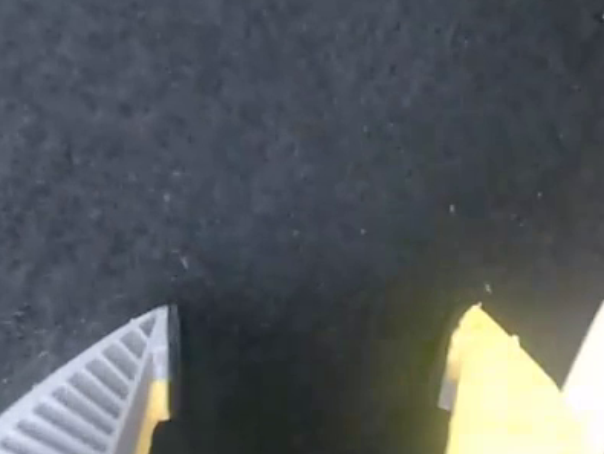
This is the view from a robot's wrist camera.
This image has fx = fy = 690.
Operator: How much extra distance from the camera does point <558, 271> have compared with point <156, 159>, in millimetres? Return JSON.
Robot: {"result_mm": 30}
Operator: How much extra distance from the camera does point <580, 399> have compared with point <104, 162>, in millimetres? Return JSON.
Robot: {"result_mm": 27}
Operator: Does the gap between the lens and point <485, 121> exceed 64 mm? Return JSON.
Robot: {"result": true}
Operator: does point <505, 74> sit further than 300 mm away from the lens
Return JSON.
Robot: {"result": false}
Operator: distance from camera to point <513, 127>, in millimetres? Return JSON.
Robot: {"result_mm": 144}
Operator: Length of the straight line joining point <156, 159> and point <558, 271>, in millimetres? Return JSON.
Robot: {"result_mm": 89}
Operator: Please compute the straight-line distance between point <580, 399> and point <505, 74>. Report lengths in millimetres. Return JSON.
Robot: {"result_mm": 68}
